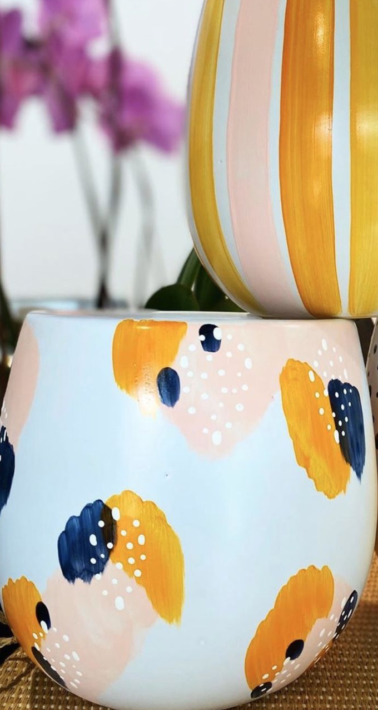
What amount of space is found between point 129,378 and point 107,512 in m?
0.06

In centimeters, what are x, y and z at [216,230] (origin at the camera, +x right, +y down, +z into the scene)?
(1, -6, 36)

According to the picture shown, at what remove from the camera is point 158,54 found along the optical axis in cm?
93

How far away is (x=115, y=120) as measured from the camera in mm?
896

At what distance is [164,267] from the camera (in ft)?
3.23

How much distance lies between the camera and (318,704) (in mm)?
366

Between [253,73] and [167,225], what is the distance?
656mm

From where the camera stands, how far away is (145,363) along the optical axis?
306 millimetres

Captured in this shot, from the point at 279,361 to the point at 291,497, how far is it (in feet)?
0.20

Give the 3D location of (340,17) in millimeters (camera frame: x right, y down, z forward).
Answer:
(69, -153, 320)

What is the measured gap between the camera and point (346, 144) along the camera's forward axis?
32cm

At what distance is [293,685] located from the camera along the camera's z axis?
0.38m

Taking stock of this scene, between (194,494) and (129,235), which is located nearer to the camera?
(194,494)

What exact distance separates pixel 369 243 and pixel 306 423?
91 millimetres

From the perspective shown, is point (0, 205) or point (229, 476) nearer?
point (229, 476)

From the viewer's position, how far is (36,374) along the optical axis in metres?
0.33

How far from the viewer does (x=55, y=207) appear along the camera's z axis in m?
0.98

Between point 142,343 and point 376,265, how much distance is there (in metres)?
0.12

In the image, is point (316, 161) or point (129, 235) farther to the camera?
point (129, 235)

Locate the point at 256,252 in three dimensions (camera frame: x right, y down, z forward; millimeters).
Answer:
(34, -51, 352)

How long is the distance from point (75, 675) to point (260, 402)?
156 millimetres
